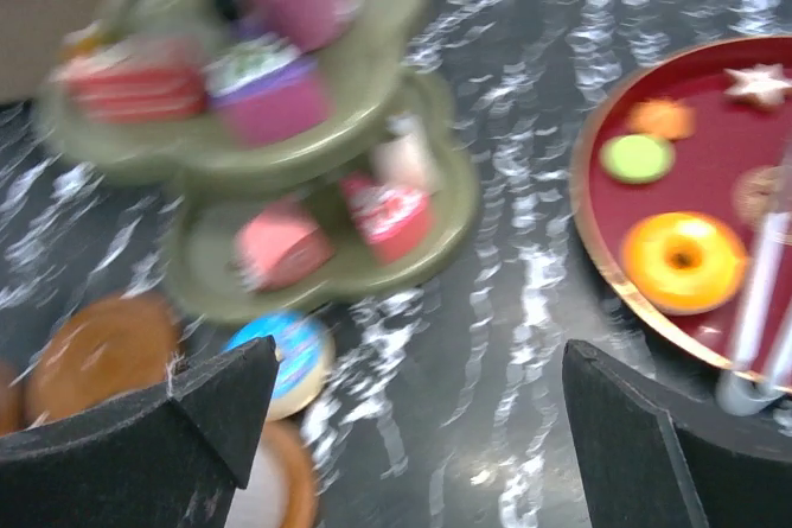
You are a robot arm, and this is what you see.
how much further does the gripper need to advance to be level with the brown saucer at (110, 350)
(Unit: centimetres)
12.5
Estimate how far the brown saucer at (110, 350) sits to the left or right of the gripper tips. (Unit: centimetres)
23.1 to the left
